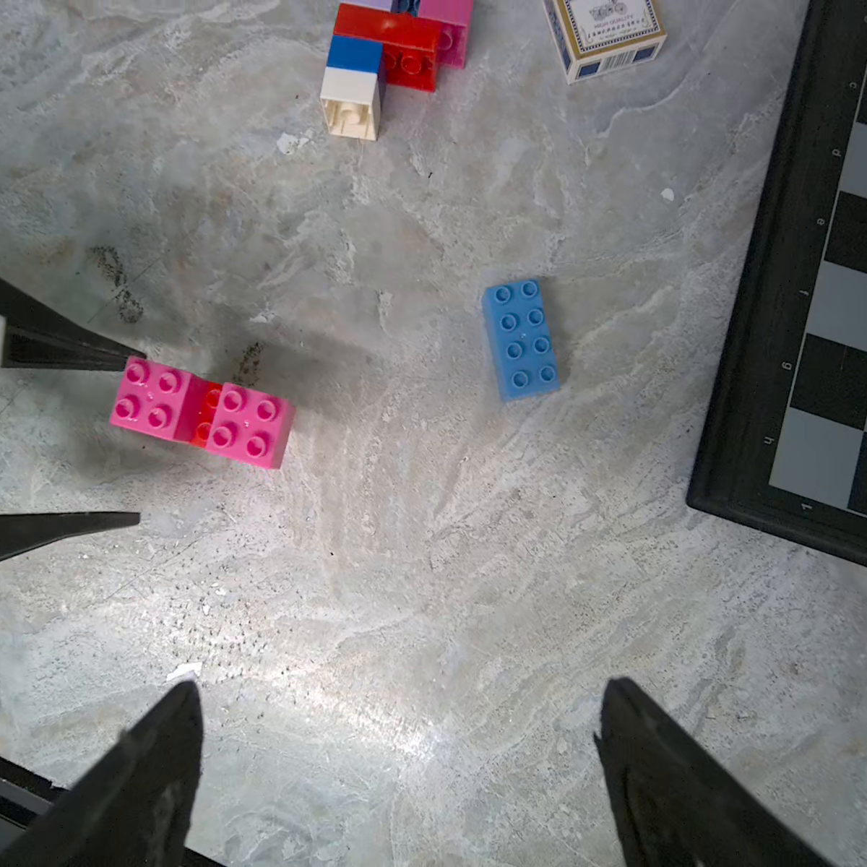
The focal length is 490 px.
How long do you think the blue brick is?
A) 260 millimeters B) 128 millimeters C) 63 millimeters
C) 63 millimeters
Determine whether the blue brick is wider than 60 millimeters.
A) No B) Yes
A) No
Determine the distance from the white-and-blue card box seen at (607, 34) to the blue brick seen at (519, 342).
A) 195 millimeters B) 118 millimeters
A) 195 millimeters
